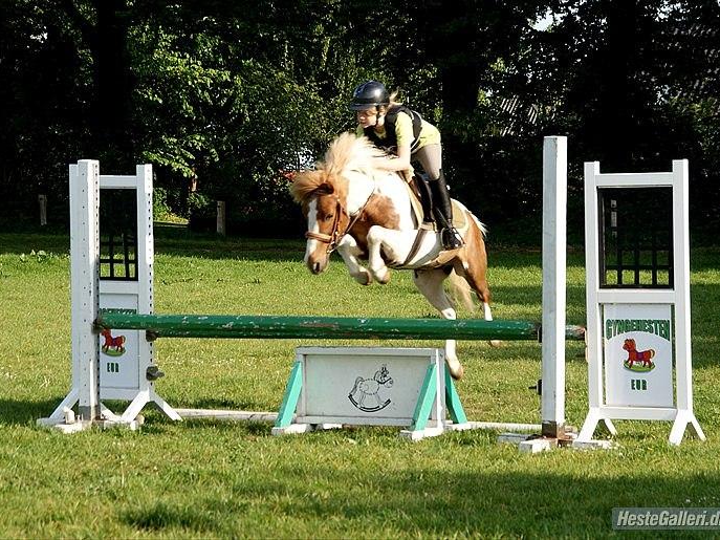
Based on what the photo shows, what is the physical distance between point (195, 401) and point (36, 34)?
47398 mm

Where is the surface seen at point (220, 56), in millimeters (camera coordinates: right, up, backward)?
(-4211, 6459, -72468)

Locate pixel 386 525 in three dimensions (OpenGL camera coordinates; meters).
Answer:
(0.10, -1.01, -9.48)

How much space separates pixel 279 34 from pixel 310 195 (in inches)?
1547

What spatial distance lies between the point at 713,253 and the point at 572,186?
511cm

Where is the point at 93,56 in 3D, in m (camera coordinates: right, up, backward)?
(-6.23, 5.00, -56.14)

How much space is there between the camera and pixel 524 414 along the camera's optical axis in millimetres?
16466

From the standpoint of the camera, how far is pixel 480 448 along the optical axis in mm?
13414

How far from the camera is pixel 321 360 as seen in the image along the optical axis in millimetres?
15094

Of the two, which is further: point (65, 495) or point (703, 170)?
point (703, 170)

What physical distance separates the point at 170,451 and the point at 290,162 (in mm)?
63274

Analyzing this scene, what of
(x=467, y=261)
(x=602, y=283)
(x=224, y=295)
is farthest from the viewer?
(x=224, y=295)

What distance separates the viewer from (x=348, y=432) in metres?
14.7

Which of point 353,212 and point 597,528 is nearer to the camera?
point 597,528

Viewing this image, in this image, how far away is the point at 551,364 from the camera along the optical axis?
1373 cm

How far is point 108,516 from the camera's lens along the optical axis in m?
9.81

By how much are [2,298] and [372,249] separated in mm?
18867

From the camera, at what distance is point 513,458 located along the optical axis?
12743 millimetres

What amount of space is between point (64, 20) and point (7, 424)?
48256 millimetres

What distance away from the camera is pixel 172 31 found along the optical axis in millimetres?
52780

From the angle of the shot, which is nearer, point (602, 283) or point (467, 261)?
point (602, 283)

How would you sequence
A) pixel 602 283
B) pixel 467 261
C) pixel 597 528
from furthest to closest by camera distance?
pixel 467 261 → pixel 602 283 → pixel 597 528

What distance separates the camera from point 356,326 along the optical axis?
14.1m
